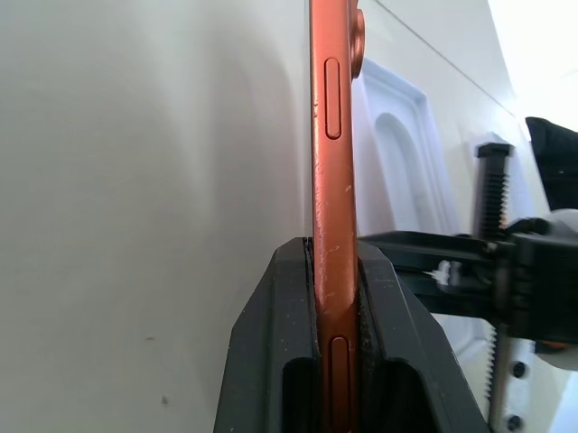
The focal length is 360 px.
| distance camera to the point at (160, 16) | 5 in. |
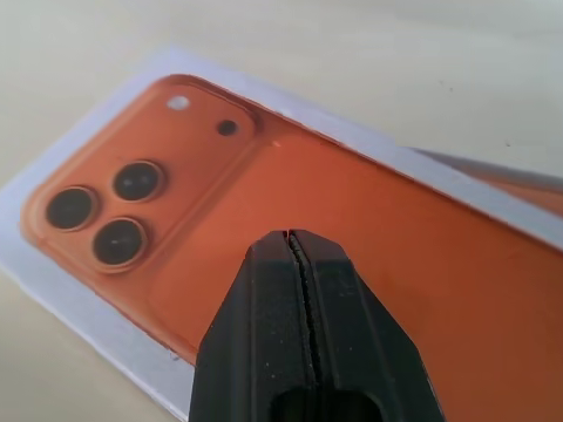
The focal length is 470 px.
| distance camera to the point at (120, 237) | 5 in. |
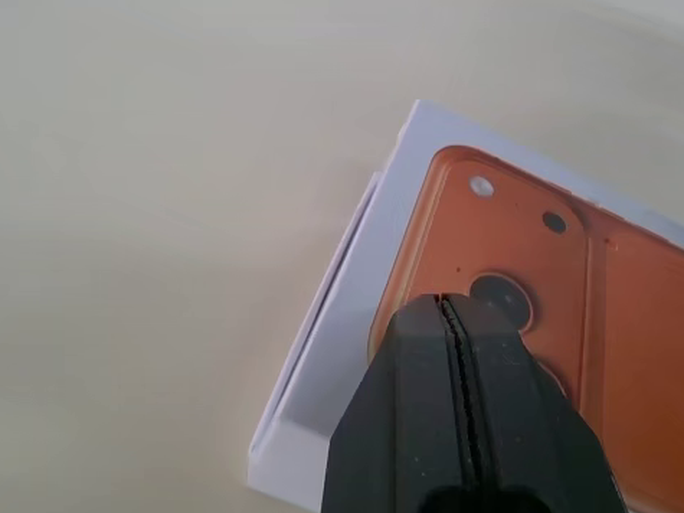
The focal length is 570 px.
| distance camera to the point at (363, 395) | 3 in. |
